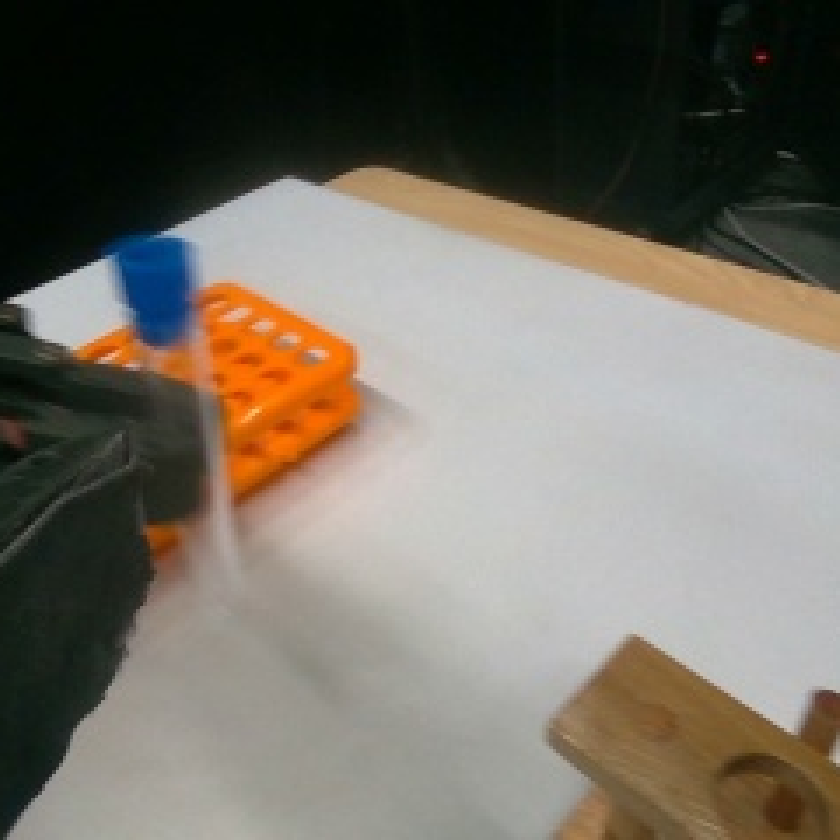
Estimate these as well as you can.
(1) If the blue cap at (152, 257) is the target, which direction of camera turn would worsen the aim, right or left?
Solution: right
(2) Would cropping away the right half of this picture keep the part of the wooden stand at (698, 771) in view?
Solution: no
